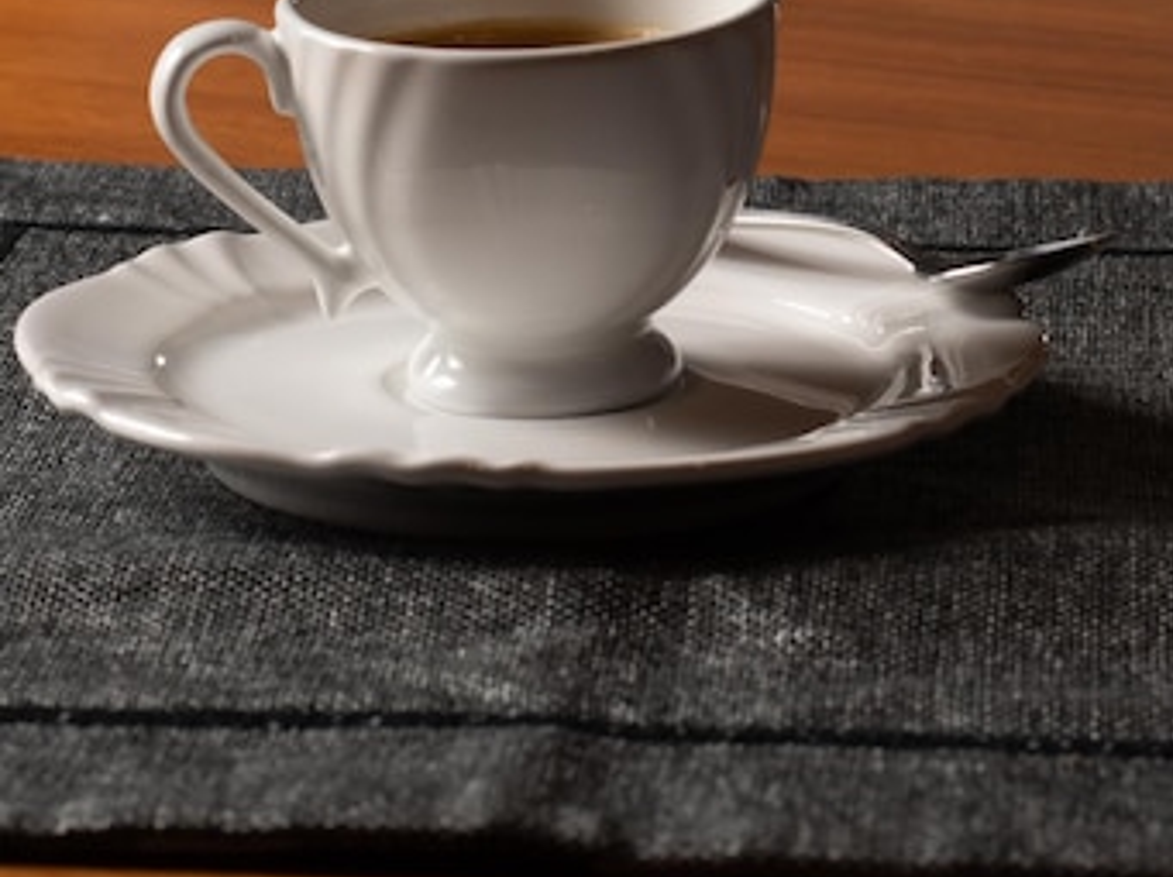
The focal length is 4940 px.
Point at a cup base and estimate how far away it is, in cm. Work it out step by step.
Location: (541, 380)
Opposite edges: (404, 386), (679, 373)
Size in pixels = √((679 − 404)² + (386 − 373)²) = 275 px
True size ≈ 4.5 cm
Distance from the camera = focal length × true size / size in pixels = 4940 × 4.5 / 275 = 80.8 cm
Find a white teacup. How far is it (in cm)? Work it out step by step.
Location: (507, 149)
Opposite edges: (156, 122), (755, 163)
Size in pixels = √((755 − 156)² + (163 − 122)²) = 600 px
True size ≈ 9.7 cm
Distance from the camera = focal length × true size / size in pixels = 4940 × 9.7 / 600 = 79.9 cm
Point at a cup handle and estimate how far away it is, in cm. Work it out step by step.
Location: (221, 173)
Opposite edges: (180, 32), (338, 311)
Size in pixels = √((338 − 180)² + (311 − 32)²) = 321 px
True size ≈ 5.4 cm
Distance from the camera = focal length × true size / size in pixels = 4940 × 5.4 / 321 = 83.1 cm
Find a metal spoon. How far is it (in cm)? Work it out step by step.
Location: (947, 335)
Opposite edges: (854, 417), (1105, 228)
Size in pixels = √((1105 − 854)² + (417 − 228)²) = 314 px
True size ≈ 5.3 cm
Distance from the camera = focal length × true size / size in pixels = 4940 × 5.3 / 314 = 83.4 cm
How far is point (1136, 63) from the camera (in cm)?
108.5
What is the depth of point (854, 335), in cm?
83.5
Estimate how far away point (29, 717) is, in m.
0.709
